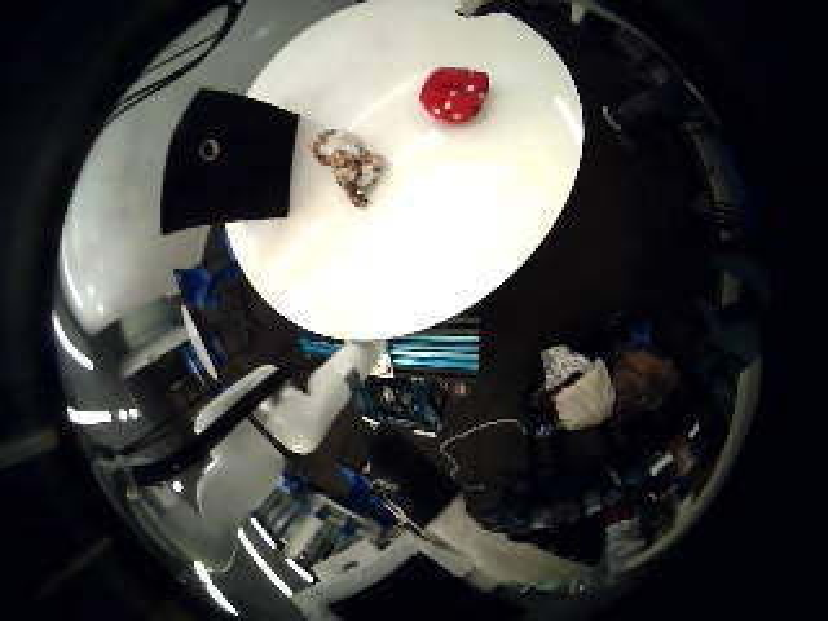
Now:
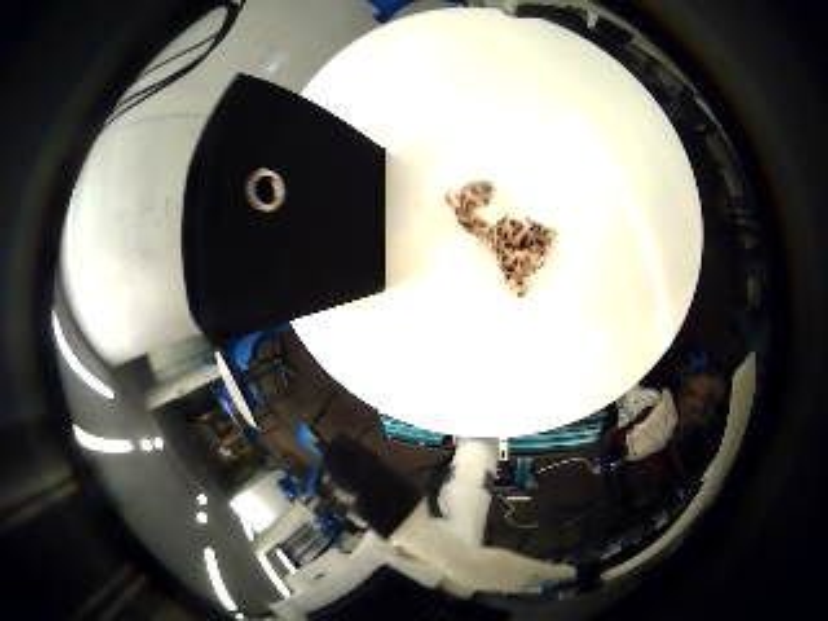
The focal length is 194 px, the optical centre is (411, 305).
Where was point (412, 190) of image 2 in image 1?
[308, 141]
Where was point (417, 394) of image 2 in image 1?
[309, 298]
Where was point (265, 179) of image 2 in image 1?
[209, 144]
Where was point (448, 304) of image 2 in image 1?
[322, 219]
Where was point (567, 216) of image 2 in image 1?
[400, 145]
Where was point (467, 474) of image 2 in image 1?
[332, 363]
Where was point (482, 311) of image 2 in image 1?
[341, 222]
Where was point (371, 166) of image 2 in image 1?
[282, 128]
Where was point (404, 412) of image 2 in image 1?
[304, 318]
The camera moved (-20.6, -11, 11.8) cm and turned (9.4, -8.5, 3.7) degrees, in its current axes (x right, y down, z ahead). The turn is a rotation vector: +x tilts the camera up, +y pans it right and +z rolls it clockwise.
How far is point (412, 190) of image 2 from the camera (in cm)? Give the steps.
In image 1: (308, 141)
Lens distortion: too large to triangulate
Depth by eye ≈ 29.5 cm
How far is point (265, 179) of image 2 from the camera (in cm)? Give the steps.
In image 1: (209, 144)
Lens distortion: too large to triangulate
Depth by eye ≈ 13.4 cm
